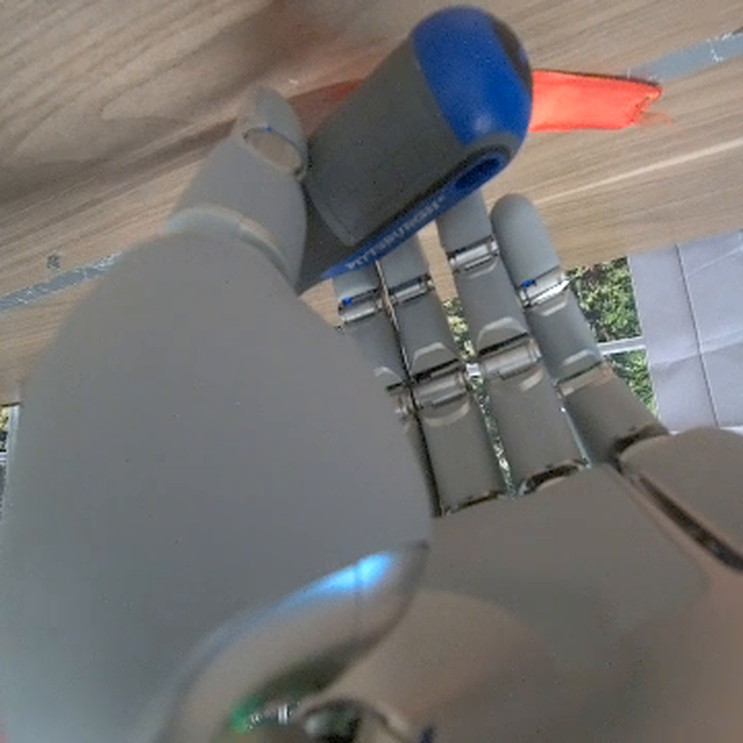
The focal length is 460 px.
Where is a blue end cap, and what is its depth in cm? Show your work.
Position in the image: (469, 52)
Edge pixels: (436, 97), (526, 55)
Apparent size = sqrt((526 - 436)^2 + (97 - 55)^2) = 99 px
True size ≈ 2.2 cm
Distance = focal length * true size / apparent size = 460 * 2.2 / 99 = 10.2 cm
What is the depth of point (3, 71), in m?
0.188
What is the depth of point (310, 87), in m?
0.215
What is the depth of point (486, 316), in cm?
12.5
